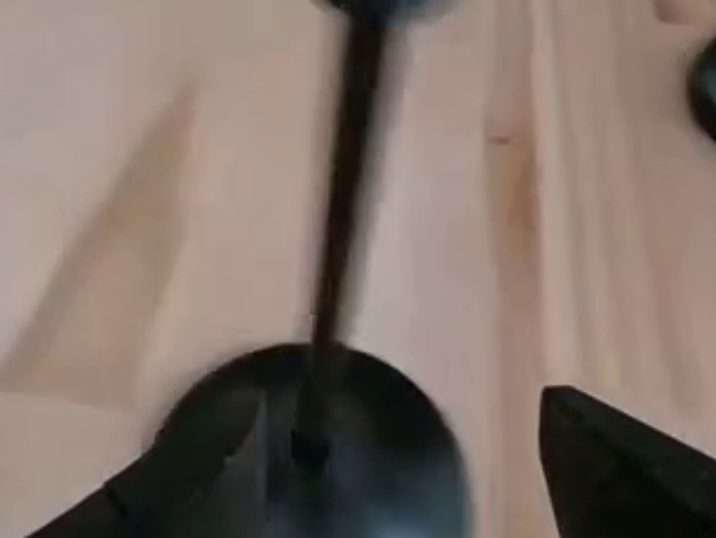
i need the depth for pixel 552,370
In millimetres, please. No need to be exact.
Answer: 185 mm
Would you say pixel 512,412 is behind pixel 130,102, depth-wise, from the camera's view?
Answer: no
What is the direct line distance between pixel 512,412 and pixel 242,327? In millimetres, please. No need to be exact.
Answer: 67 mm
Let me know whether pixel 242,327 is farther from the camera than 100 mm.
Answer: yes
Depth of pixel 365,254 from the viewer? In millimetres, please. No need to be exact.
Answer: 201 mm
the depth at pixel 637,402? In millimetres, please. No need to be exact.
Answer: 182 mm
I want to know how far pixel 529,276 is from the camera. In millimetres, please. No need to be exact.
Answer: 202 mm
Can you measure pixel 637,402 to pixel 130,102? In millimetres, please. No need to be exact.
Answer: 164 mm
